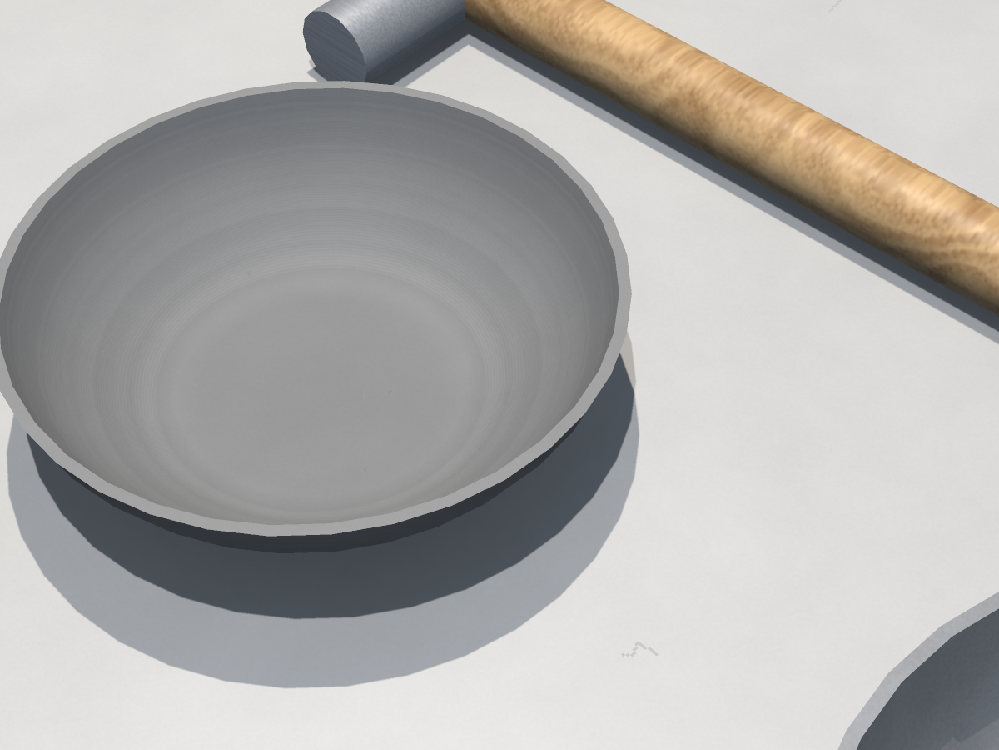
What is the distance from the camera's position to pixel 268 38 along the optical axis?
1.918 ft

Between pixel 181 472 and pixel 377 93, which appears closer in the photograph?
pixel 181 472

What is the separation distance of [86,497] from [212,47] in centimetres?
17.8

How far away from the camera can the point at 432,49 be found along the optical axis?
0.581 meters

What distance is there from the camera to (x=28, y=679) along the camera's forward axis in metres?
0.425

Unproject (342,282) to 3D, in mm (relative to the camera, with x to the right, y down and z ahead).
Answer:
(-42, -25, 506)

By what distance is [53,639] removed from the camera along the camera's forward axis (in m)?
0.433

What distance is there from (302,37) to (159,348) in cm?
14.1

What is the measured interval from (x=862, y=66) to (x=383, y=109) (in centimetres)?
16.0

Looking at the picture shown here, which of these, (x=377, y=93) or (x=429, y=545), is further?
(x=377, y=93)

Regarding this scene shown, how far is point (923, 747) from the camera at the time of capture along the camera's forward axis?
1.200 ft

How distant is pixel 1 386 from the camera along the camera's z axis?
1.416 ft

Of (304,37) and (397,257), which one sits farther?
(304,37)

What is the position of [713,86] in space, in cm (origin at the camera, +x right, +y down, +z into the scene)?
(6.0, -8.1, 53.0)

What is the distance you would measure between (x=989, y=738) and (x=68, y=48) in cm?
35.3

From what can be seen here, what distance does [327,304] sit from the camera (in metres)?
0.500

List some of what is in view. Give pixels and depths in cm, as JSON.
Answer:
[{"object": "bowl", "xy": [310, 314], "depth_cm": 49.8}]

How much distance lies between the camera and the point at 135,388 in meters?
0.475
